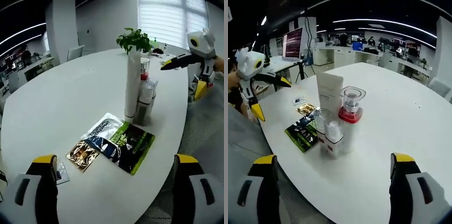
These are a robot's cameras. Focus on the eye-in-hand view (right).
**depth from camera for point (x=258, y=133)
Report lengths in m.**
From where the picture was taken, point (x=258, y=133) is about 0.260 metres away.

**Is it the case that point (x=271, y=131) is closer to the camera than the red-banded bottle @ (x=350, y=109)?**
no

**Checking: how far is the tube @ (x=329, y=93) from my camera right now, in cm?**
Looking through the camera, the tube @ (x=329, y=93) is about 17.1 centimetres away.

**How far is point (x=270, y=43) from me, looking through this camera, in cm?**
Point (x=270, y=43) appears at a camera distance of 299.4 centimetres.

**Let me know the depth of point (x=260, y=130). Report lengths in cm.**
Point (x=260, y=130) sits 27.8 centimetres from the camera.

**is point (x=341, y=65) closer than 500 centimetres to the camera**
yes

